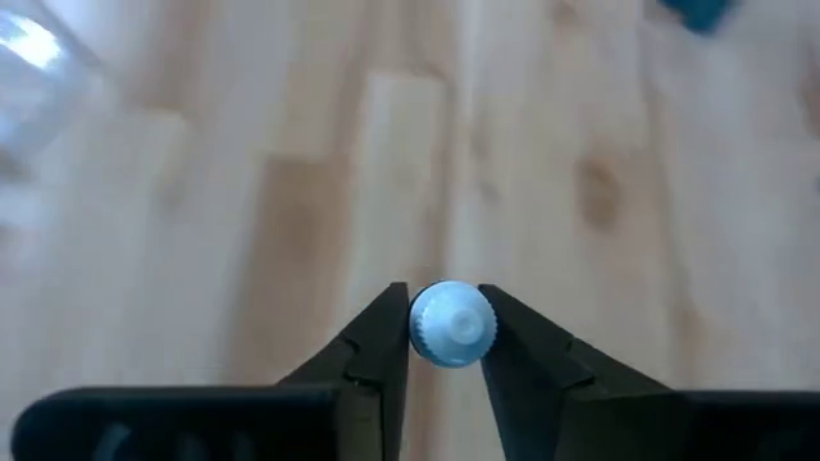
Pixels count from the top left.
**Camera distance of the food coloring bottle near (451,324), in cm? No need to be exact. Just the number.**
8

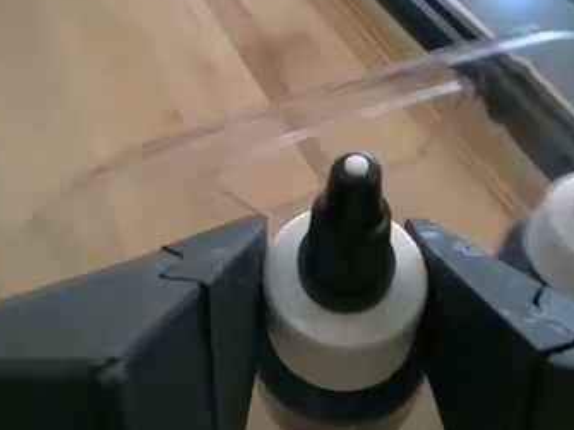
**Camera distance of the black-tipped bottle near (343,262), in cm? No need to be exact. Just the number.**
8

